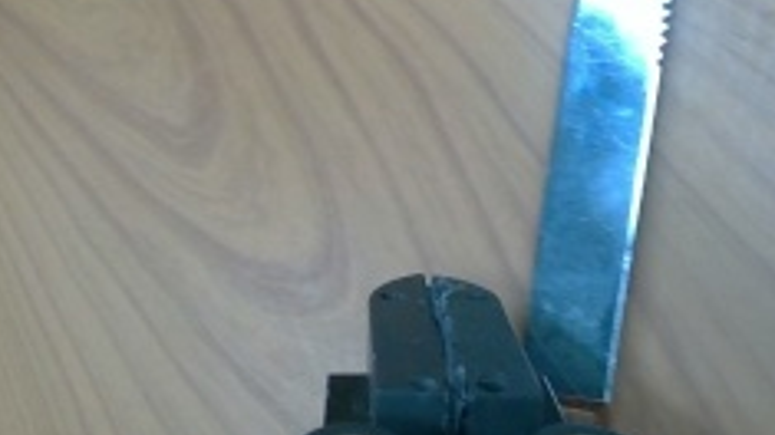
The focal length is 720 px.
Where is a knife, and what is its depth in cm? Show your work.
Location: (605, 116)
Edges: (551, 146), (646, 160)
Size in pixels = √((646 − 551)² + (160 − 146)²) = 96 px
Real size ≈ 1.5 cm
Depth = focal length × real size ÷ size in pixels = 720 × 1.5 ÷ 96 = 11.2 cm
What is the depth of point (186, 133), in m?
0.156
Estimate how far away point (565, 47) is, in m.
0.122
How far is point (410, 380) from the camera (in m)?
0.078
